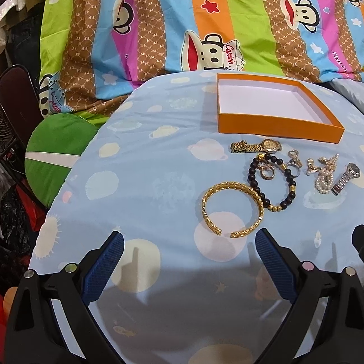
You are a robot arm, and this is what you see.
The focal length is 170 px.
From this vantage point, how far off is the orange box at [280, 130]?
[A] 8.0 inches
[B] 11.3 inches
Answer: A
camera to the blue sheet at [138, 173] distance pls
[A] 34.4 inches
[B] 8.0 inches
[C] 16.6 inches
[D] 71.1 inches
Answer: B
Say the depth of the gold watch at [256, 146].
[A] 4.0 inches
[B] 2.0 inches
[C] 8.0 inches
Answer: C
Estimate depth: the point at [296, 86].
[A] 25.2 inches
[B] 11.7 inches
Answer: B
please estimate depth for the point at [251, 220]
[A] 5.8 inches
[B] 11.1 inches
Answer: A
Estimate the depth separation of the point at [104, 165] relative to the point at [251, 170].
[A] 4.4 inches
[B] 2.0 inches
Answer: B
which is nearer, the point at [204, 275] or the point at [219, 76]
[A] the point at [219, 76]
[B] the point at [204, 275]
Answer: B
